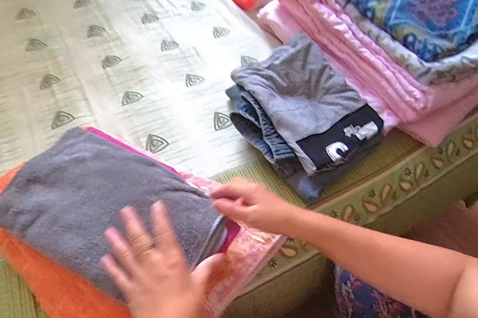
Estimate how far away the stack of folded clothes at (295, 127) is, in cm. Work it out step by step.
Edge pixels: (245, 64), (343, 172)
Actual size ≈ 31.2 cm
Size in pixels = √((343 - 245)² + (172 - 64)²) = 146 px
Focal length ≈ 280 px
Distance = focal length · actual size / size in pixels = 280 · 31.2 / 146 = 59.8 cm
